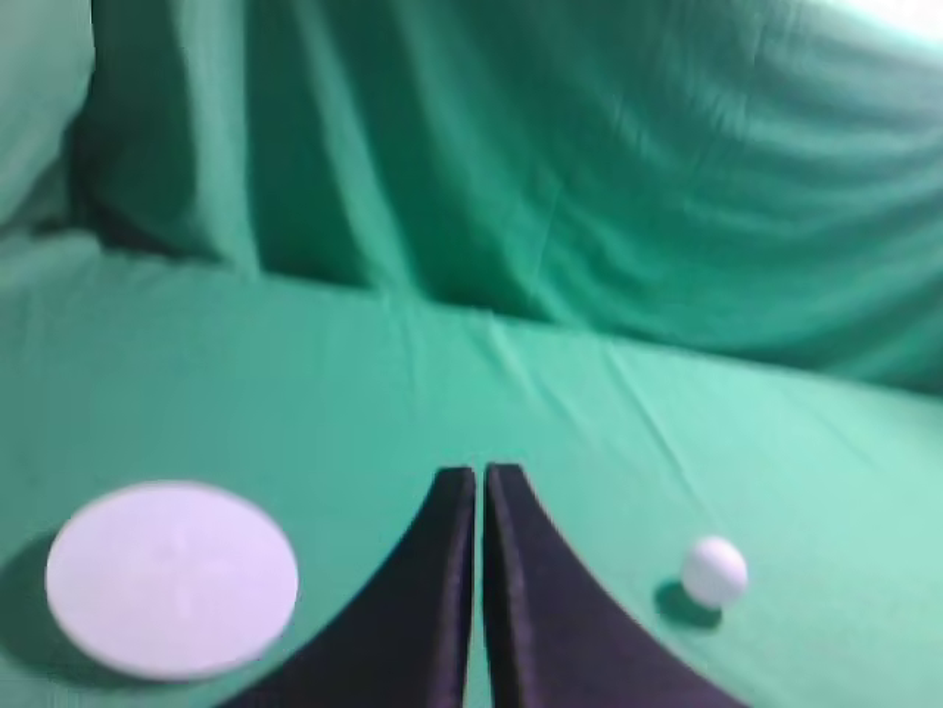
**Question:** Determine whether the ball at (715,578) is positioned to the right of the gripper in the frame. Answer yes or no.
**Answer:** yes

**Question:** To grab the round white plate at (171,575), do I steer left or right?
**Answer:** left

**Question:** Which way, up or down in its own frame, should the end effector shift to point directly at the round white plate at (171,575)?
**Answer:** down

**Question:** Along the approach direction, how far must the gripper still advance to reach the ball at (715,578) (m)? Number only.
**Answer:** 0.254

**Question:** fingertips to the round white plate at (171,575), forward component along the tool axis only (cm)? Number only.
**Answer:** 19.1

